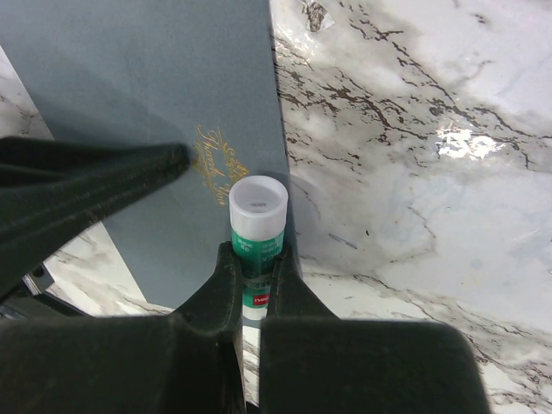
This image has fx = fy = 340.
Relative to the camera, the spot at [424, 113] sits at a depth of 9.6 centimeters.
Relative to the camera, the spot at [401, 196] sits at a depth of 11.5 centimeters.
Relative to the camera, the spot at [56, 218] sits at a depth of 10.7 centimeters.
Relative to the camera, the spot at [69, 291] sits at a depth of 25.9 centimeters.
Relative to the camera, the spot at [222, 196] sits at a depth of 14.1 centimeters.
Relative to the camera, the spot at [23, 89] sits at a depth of 14.1 centimeters.
